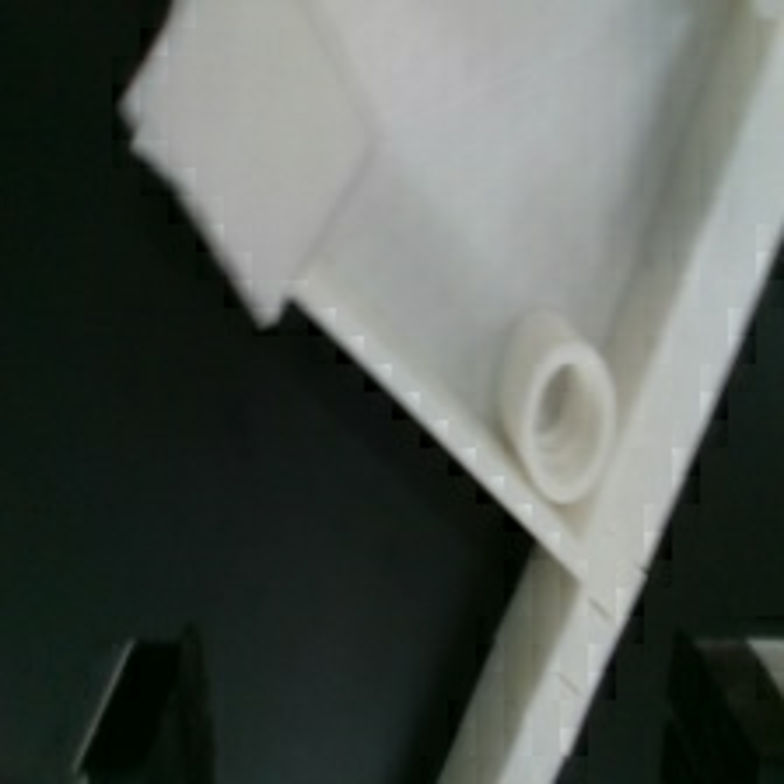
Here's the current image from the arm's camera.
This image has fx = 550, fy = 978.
Prompt: What would you say the width of the round corner socket at 561,411 is? Use a full sentence.
Response: A grasp on the round corner socket at 561,411 requires a jaw opening of about 3.8 cm.

Prompt: camera to the round corner socket at 561,411 distance pls
Use a full sentence.
Response: The scene depth at the round corner socket at 561,411 is 19.7 cm.

